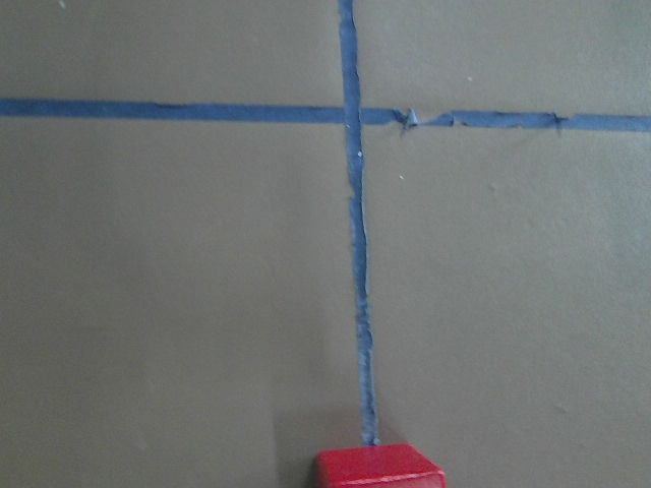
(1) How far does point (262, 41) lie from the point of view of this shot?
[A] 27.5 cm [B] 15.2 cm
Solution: [A]
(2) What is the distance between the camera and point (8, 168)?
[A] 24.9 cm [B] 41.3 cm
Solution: [A]
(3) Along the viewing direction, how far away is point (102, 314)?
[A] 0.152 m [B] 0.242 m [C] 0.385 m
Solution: [B]
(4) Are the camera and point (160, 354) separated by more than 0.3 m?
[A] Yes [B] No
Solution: [B]
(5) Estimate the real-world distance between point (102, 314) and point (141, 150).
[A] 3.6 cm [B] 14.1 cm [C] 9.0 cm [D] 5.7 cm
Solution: [C]
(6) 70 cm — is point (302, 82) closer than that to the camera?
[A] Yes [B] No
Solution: [A]
